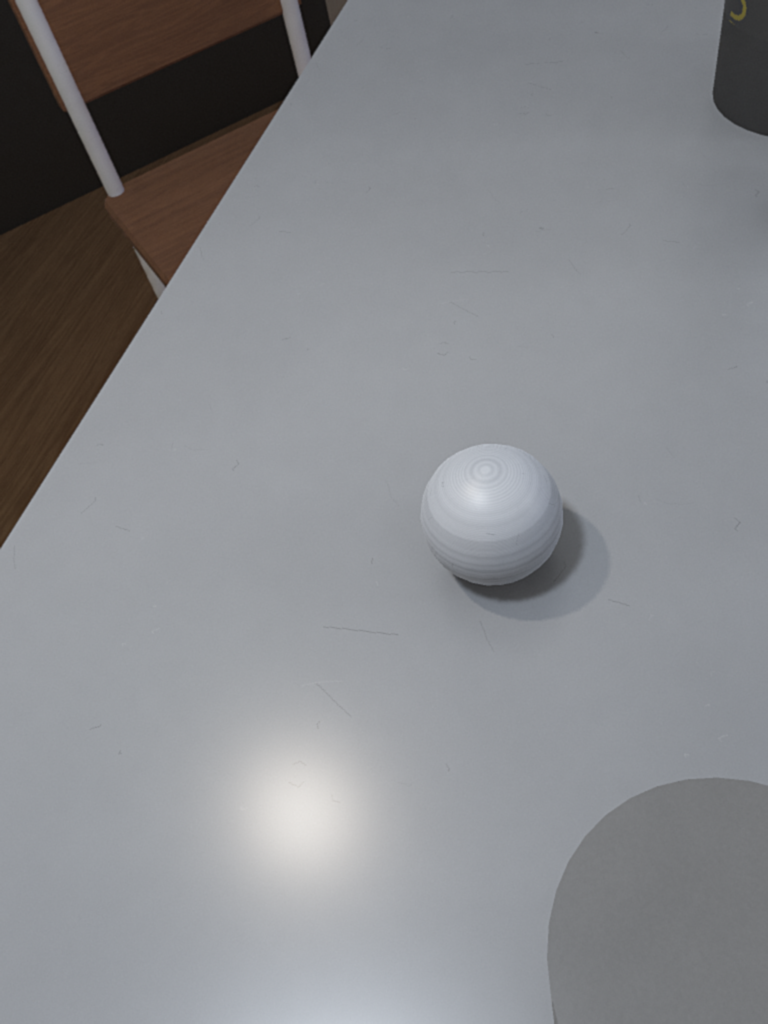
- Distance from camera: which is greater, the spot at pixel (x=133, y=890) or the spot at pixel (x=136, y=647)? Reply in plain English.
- The farther one is the spot at pixel (x=136, y=647).
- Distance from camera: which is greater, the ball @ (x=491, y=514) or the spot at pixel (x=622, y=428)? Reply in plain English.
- The farther one is the spot at pixel (x=622, y=428).
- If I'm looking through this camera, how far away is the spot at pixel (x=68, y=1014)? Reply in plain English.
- Looks like 21.4 centimeters.
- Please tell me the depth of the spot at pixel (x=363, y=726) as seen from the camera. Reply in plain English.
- I'd say 24.7 centimeters.
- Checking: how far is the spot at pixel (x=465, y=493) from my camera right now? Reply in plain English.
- Roughly 23.9 centimeters from the viewpoint.
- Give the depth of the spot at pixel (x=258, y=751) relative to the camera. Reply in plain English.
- Its depth is about 24.8 centimeters.
